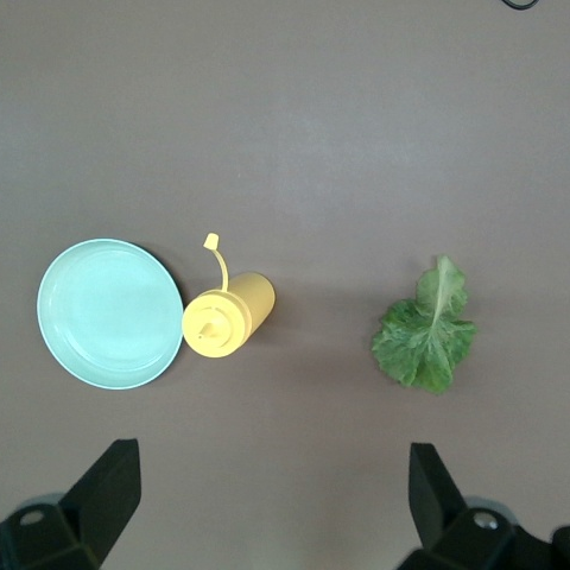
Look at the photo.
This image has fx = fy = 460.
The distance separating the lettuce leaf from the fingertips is 16.7 in.
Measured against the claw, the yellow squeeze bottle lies left.
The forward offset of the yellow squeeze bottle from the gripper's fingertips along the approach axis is 10.3 in.
